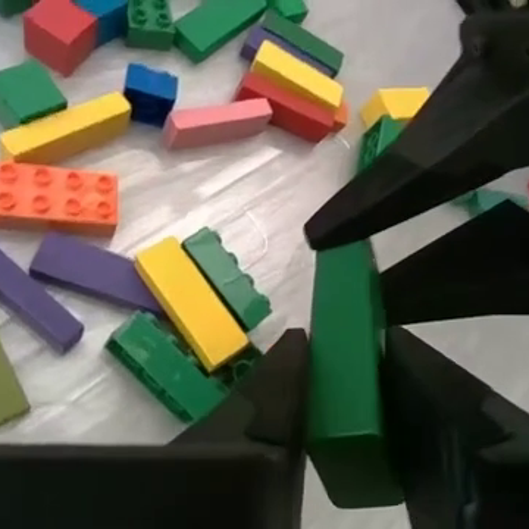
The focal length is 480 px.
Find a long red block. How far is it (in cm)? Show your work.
Position in the image: (299, 116)
Edge pixels: (239, 86), (330, 131)
Apparent size = √((330 - 239)² + (131 - 86)²) = 102 px
Physical size ≈ 7.5 cm
Depth = focal length · physical size / apparent size = 480 · 7.5 / 102 = 35.3 cm
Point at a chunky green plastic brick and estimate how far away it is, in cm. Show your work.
Position in the image: (141, 346)
Edge pixels: (147, 387), (182, 351)
Apparent size = √((182 - 147)² + (387 - 351)²) = 50 px
Physical size ≈ 2.7 cm
Depth = focal length · physical size / apparent size = 480 · 2.7 / 50 = 25.9 cm
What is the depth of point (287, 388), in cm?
7.5
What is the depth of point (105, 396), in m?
0.256
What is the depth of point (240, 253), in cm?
31.8
